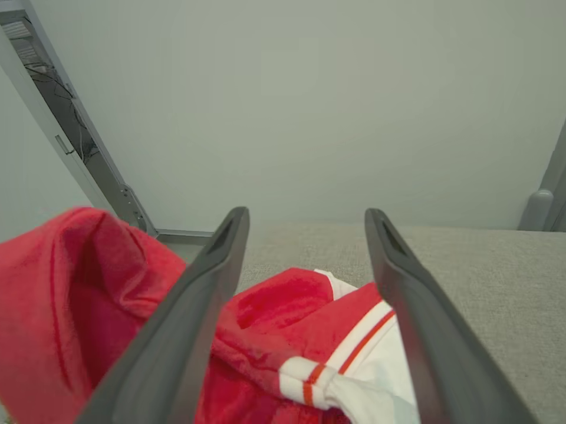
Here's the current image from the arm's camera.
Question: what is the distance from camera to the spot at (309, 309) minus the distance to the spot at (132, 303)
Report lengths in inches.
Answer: 4.1 inches

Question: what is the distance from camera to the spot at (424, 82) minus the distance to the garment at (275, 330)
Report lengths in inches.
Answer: 9.6 inches

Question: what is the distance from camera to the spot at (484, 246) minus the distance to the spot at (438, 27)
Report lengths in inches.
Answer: -4.5 inches

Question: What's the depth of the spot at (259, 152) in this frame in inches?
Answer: 24.2 inches

